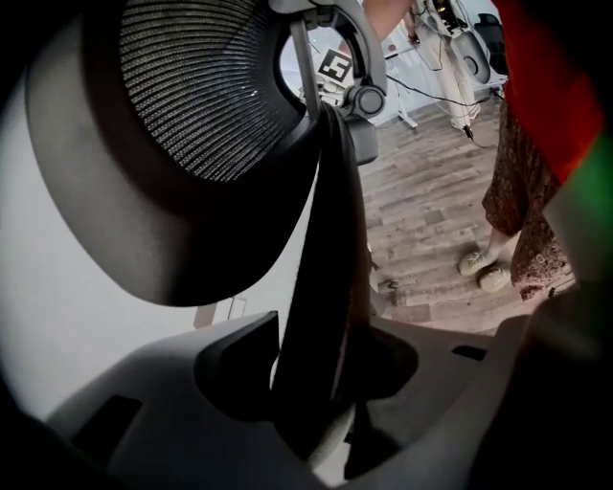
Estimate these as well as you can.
What depth does the camera see the spot at pixel [380, 168] at (cm)? Leave out the unit.
Answer:
130.5
What's the distance from my viewpoint to the spot at pixel [363, 173] (cm)? Leave out the unit.
Answer:
143.7
Would the spot at pixel [397, 300] be more than 48 centimetres from the camera in this shot?
Answer:
Yep.
What's the camera depth reading for the spot at pixel [428, 219] (cm)? Leave out the unit.
Answer:
83.8
Which object has the greater depth, the spot at pixel [414, 140] or the spot at pixel [405, 250]?
Answer:
spot at pixel [414, 140]
From where this photo was taken, how far away is the spot at pixel [399, 128] (cm)? Leave out the unit.
Answer:
135.9
how far away is the spot at pixel [380, 168] from the spot at pixel [414, 140]
Answer in cm. Leave out the unit.
Answer:
56.4
I'm wondering how far the spot at pixel [363, 173] is from the spot at pixel [397, 300]. Answer in cm. Leave out the unit.
Answer:
131.1
